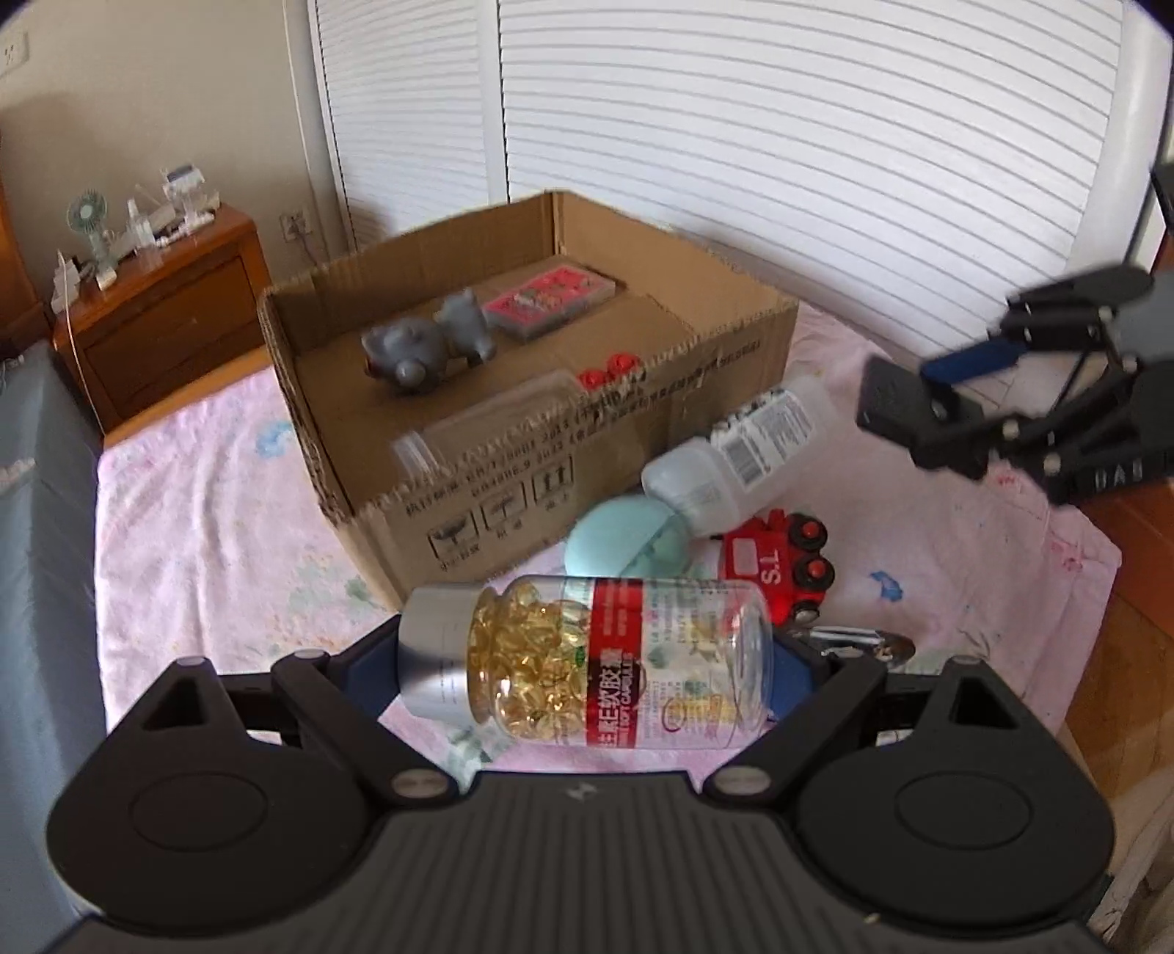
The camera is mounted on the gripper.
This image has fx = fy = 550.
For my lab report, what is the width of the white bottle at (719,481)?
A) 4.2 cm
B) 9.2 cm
A
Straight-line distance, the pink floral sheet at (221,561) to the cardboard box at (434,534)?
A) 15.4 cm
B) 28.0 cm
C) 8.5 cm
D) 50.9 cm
A
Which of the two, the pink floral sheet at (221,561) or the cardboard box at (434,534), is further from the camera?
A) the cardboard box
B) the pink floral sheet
B
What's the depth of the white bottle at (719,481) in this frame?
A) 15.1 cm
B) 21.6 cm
B
